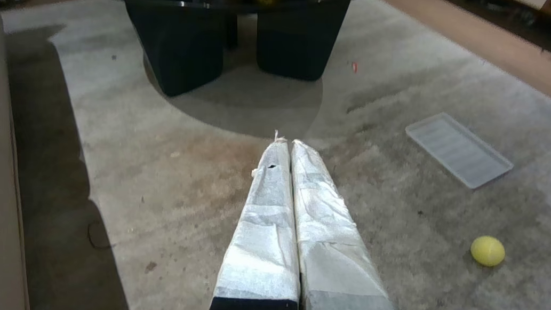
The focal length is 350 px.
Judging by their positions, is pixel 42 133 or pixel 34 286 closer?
pixel 34 286

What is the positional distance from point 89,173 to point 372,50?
1.162m

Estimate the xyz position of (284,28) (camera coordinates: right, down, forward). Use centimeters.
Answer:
(2.4, -40.9, 113.6)

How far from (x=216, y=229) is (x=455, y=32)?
1440 millimetres

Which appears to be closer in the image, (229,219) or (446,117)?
(229,219)

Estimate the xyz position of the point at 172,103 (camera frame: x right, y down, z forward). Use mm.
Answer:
(-349, -172, 1150)

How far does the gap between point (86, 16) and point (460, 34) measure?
5.561ft

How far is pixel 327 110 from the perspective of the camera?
1.171 meters

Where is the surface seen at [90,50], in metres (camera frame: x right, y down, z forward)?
(-0.741, -0.416, 1.349)

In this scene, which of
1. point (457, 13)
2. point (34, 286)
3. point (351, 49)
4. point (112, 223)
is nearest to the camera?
point (34, 286)

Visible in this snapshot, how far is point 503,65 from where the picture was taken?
145.1 centimetres

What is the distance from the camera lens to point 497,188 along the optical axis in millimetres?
988

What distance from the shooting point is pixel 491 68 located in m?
1.429

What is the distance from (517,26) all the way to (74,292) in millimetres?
2058

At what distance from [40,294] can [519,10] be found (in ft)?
7.381

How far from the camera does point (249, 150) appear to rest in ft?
3.358

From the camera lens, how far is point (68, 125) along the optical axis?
1.047 m

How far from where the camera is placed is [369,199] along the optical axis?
92.7 centimetres

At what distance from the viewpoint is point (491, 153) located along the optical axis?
3.523 ft

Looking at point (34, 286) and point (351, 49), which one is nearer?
point (34, 286)

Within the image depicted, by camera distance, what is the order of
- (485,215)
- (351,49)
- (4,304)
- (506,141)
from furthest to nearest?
(351,49) > (506,141) > (485,215) > (4,304)

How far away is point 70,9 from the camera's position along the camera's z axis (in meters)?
1.577

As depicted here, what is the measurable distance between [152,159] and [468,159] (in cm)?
92.9
